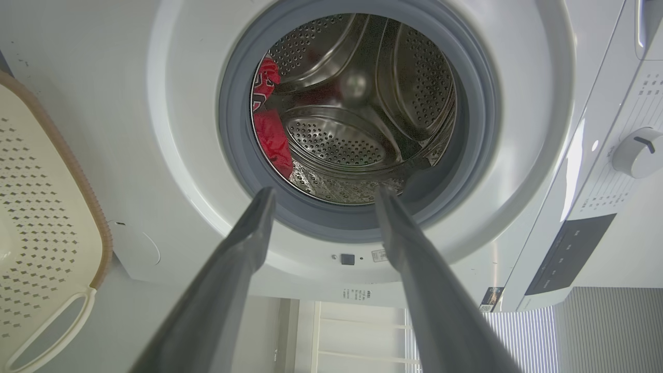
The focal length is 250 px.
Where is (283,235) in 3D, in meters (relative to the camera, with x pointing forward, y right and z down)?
(0.421, -0.075, 0.093)

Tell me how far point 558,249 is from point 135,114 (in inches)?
24.08

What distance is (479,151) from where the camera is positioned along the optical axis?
0.309 meters

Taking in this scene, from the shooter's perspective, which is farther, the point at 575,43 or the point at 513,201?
the point at 513,201

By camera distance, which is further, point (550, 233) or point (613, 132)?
point (550, 233)

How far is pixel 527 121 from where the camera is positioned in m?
0.286

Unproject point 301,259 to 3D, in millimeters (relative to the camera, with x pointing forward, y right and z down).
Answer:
(438, -48, 137)

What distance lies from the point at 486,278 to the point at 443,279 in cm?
40.9

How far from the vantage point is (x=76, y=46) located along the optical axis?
0.287 m

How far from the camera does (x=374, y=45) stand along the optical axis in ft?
1.970

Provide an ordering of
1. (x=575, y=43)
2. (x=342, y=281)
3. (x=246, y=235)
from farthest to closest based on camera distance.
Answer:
(x=342, y=281), (x=575, y=43), (x=246, y=235)

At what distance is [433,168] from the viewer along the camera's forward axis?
38.3 cm

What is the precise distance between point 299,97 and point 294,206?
15.16 inches

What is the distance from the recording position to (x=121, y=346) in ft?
1.720

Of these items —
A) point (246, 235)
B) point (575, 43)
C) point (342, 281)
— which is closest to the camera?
point (246, 235)

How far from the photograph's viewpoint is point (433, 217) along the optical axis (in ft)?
1.201

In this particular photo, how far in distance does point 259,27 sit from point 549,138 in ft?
1.143

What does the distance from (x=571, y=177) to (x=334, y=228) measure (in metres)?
0.314

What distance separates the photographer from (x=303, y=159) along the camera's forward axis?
75.5cm

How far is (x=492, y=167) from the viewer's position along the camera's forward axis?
0.318 metres

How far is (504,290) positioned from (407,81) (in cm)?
48.7

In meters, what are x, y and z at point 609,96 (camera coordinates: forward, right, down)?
(0.251, 0.295, -0.088)

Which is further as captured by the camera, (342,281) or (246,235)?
(342,281)
